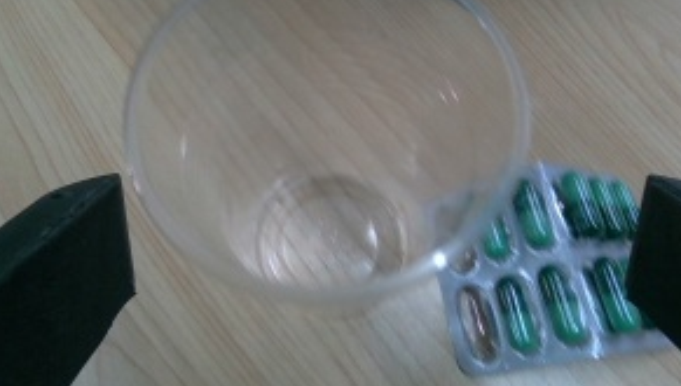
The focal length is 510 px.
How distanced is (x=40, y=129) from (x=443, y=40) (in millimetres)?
162

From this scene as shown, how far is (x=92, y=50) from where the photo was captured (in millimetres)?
206

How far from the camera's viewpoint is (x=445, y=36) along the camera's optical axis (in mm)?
206

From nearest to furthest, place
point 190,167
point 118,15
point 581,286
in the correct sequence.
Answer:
point 581,286 → point 190,167 → point 118,15

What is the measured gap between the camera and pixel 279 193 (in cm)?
18.1

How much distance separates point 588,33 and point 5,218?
0.769ft

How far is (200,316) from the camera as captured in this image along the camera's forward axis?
16.5 cm

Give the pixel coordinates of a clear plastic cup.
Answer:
[328, 120]

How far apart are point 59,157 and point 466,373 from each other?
0.161m

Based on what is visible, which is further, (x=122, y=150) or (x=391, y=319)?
(x=122, y=150)

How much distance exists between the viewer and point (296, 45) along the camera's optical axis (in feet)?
0.672

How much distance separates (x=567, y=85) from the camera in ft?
0.645

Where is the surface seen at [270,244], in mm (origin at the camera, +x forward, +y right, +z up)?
(174, -24, -17)

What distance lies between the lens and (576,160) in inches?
7.27

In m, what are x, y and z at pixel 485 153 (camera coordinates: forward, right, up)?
(0.186, 0.053, 0.015)

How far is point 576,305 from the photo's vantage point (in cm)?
14.1

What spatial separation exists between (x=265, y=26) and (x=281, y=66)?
0.022 meters

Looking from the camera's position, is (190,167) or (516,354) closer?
(516,354)
